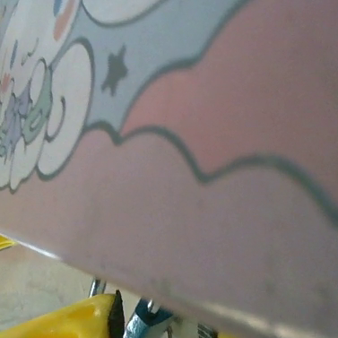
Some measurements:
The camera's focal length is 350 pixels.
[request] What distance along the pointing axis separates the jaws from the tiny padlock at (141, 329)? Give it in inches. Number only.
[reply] 0.7
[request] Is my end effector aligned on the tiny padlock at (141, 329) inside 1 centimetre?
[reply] No
